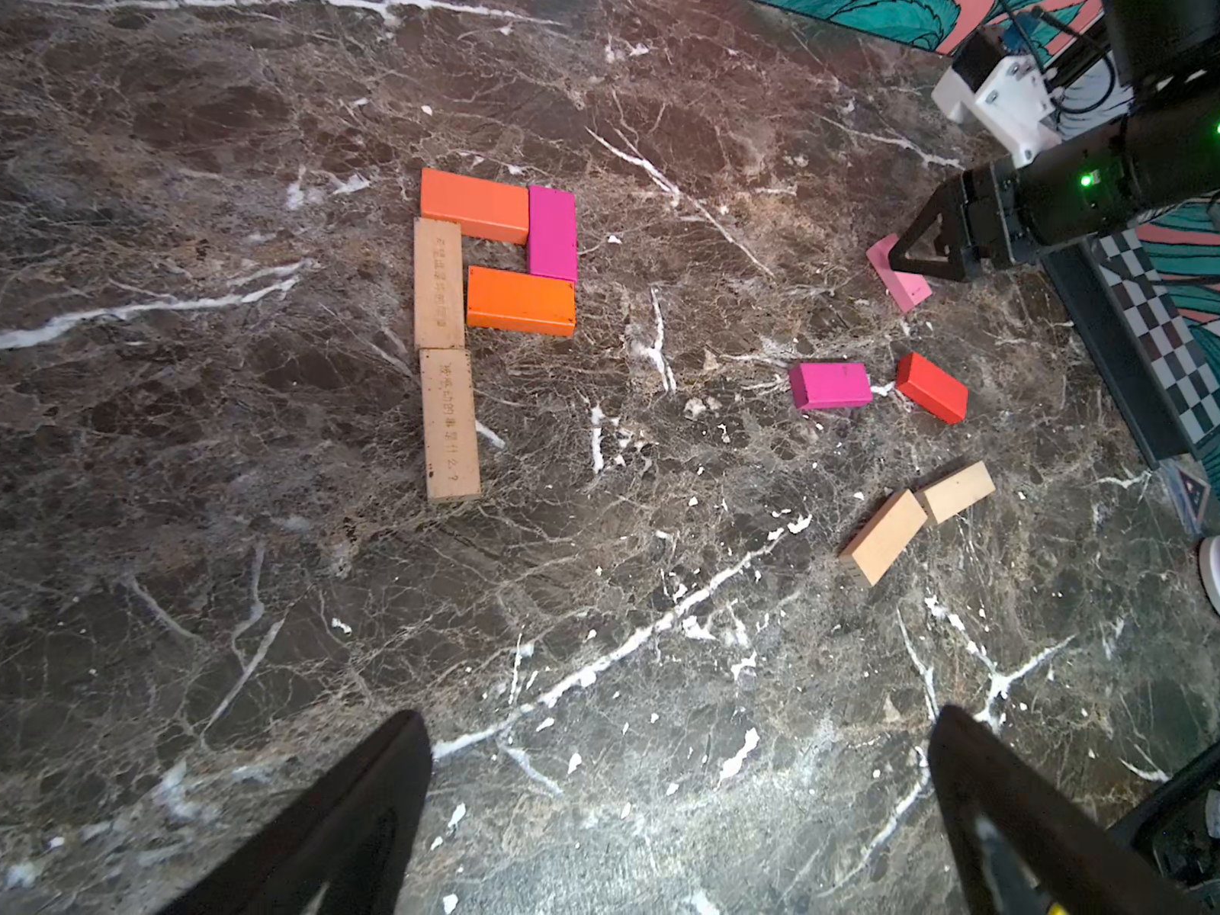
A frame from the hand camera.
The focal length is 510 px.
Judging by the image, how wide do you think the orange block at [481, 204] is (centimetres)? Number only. 3
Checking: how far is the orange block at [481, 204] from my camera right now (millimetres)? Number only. 305
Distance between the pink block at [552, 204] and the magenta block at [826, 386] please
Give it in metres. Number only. 0.22
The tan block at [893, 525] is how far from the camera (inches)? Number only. 14
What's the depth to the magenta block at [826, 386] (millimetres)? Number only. 370
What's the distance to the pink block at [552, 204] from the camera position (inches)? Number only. 13
